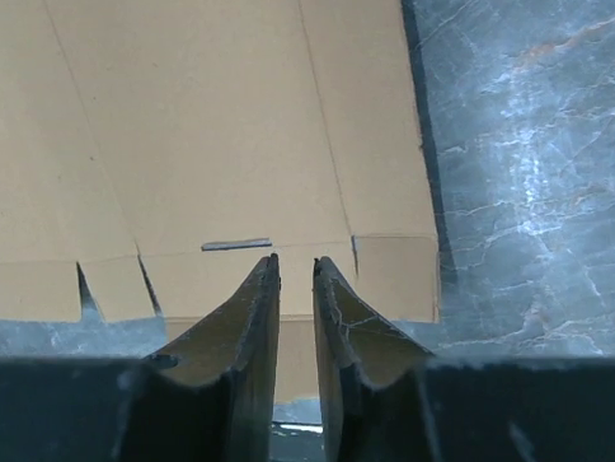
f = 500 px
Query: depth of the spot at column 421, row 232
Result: 12.8 in
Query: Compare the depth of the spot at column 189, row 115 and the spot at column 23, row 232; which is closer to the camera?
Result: the spot at column 189, row 115
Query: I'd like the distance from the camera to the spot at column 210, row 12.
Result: 12.0 in
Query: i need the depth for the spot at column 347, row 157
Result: 12.6 in
